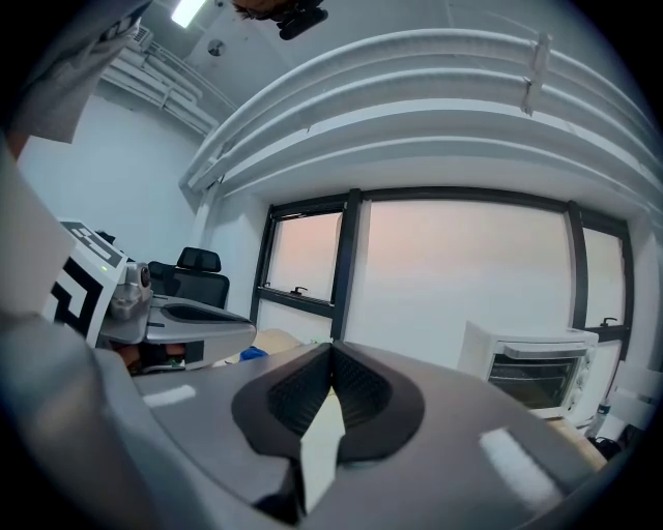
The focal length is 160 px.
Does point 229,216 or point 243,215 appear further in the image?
point 229,216

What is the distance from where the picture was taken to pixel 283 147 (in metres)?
0.967

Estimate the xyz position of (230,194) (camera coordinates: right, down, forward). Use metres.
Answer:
(-1.149, -0.806, 1.502)

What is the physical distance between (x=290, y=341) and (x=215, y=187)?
180.7cm

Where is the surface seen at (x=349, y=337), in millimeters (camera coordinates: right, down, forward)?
(124, 506, 1018)

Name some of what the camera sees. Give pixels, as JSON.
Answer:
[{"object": "oven", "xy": [530, 375]}]

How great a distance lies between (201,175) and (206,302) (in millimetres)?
1379

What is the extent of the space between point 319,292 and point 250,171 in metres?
1.287

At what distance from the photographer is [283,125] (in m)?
0.731

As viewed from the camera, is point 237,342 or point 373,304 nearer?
point 237,342

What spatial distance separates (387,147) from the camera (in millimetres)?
737

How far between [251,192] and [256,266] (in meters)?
0.711

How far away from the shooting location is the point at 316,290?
3.945 feet

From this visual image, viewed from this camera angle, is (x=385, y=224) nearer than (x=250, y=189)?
Yes

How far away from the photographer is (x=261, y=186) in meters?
1.220

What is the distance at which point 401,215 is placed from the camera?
0.980 m

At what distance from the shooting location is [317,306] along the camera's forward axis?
1.111m

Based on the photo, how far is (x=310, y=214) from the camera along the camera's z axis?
1.281 m
